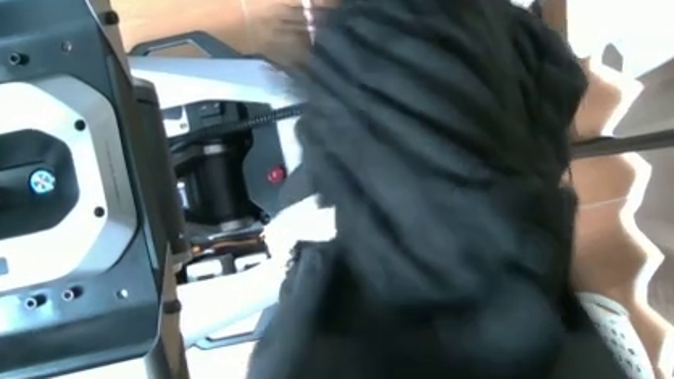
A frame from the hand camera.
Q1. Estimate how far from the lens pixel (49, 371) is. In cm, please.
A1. roughly 36.6 cm

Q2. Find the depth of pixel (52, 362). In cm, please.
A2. roughly 37.0 cm

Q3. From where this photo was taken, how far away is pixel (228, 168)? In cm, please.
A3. roughly 104.9 cm

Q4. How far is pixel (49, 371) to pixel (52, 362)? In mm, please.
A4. roughly 7 mm

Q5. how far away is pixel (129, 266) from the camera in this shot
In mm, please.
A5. roughly 387 mm

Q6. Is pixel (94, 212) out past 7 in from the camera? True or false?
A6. true

